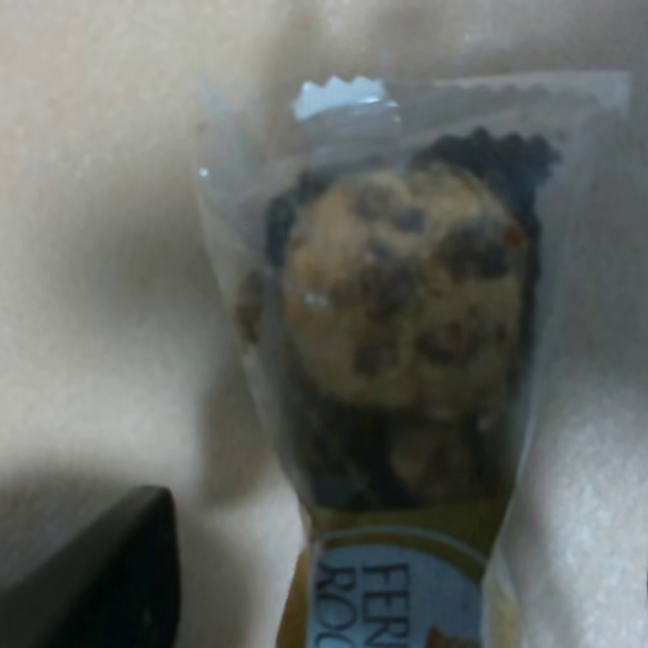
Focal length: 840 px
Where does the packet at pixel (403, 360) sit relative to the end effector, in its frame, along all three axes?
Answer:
Left by 0.1 inches, up by 1.5 inches and back by 0.7 inches
